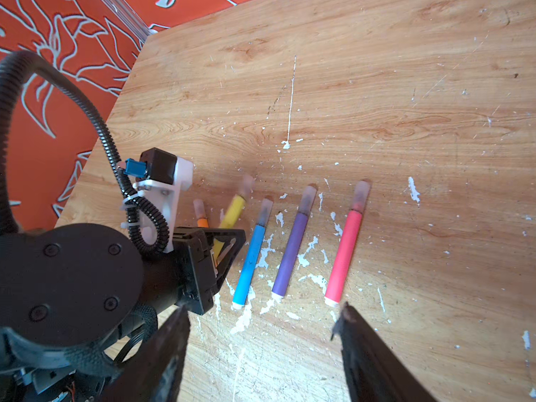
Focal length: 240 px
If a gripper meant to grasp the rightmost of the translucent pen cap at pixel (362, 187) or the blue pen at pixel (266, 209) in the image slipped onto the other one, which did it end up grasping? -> the blue pen
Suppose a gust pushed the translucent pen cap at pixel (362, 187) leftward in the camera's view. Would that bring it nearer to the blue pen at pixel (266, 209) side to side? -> yes
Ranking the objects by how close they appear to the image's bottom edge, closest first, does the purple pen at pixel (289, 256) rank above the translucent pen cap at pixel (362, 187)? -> yes
